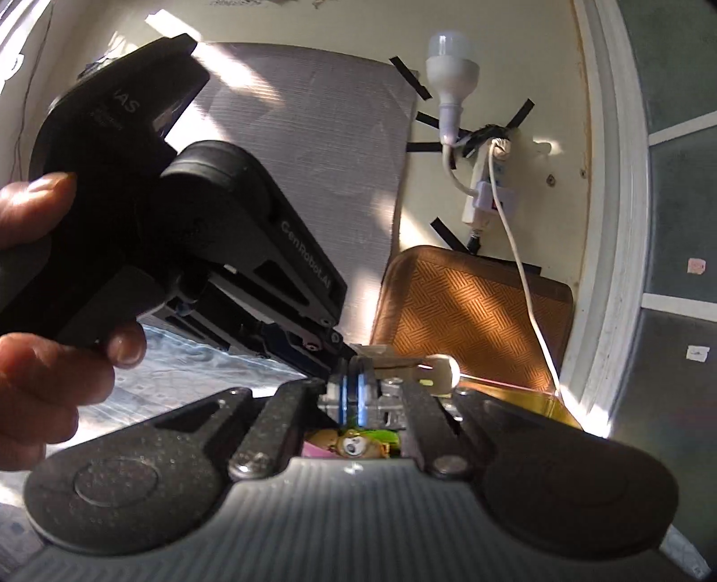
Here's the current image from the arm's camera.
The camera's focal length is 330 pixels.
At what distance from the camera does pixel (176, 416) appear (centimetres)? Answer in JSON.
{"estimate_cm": 7.0}
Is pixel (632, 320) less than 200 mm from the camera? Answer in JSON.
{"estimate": false}
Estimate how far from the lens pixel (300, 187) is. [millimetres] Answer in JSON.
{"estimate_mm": 515}
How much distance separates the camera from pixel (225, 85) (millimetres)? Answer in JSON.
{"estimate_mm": 492}
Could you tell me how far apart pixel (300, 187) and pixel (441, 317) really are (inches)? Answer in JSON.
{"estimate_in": 11.9}
